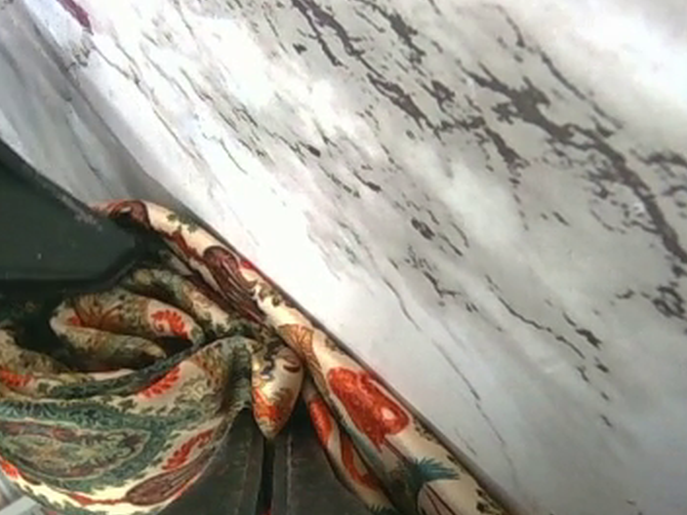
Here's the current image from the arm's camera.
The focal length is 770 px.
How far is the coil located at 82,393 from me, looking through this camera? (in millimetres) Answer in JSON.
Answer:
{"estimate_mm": 128}
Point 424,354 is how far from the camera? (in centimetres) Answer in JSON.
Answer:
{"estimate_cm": 9.6}
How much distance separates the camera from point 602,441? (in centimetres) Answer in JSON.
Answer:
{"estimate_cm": 7.4}
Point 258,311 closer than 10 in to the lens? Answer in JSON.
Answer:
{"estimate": true}
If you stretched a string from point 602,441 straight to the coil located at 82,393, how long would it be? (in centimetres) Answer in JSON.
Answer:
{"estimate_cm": 8.8}
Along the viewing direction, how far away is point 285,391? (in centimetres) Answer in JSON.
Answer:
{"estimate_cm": 12.4}
